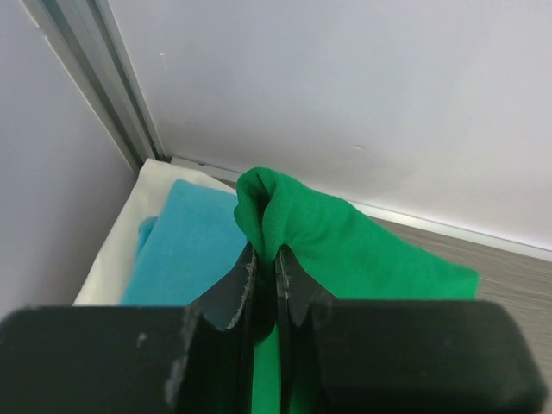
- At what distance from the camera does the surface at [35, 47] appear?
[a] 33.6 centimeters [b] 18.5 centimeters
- b
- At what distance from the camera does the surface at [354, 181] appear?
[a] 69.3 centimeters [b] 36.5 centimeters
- b
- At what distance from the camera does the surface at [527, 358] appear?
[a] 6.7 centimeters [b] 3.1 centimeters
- b
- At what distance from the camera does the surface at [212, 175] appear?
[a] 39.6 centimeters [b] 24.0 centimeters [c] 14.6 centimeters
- a
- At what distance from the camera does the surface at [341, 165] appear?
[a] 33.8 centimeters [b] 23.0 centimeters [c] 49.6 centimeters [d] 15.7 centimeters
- a
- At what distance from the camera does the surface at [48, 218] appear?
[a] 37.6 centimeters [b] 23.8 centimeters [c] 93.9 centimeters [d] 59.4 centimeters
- b
